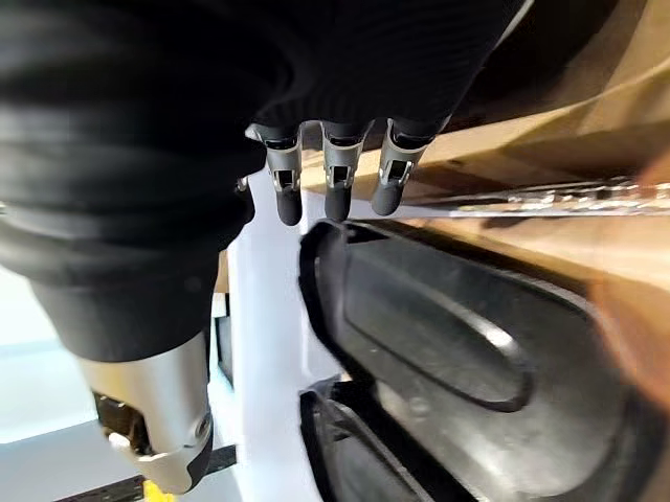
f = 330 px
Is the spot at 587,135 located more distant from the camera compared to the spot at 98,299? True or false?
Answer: True.
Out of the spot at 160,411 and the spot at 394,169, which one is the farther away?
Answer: The spot at 394,169.
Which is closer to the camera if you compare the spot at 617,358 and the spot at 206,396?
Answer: The spot at 206,396.
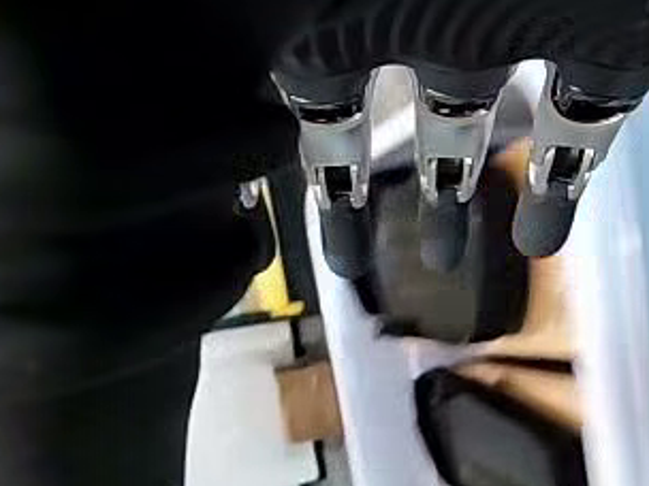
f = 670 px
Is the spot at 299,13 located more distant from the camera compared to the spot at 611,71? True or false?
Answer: False.
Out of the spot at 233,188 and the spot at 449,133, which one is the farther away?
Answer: The spot at 449,133.
